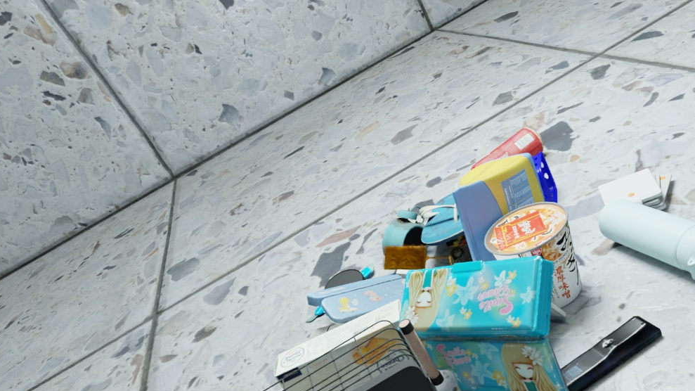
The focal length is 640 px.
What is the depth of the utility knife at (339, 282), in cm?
124.5
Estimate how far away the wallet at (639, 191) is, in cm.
104.4
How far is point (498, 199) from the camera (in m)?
0.96
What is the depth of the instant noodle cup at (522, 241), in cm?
93.4
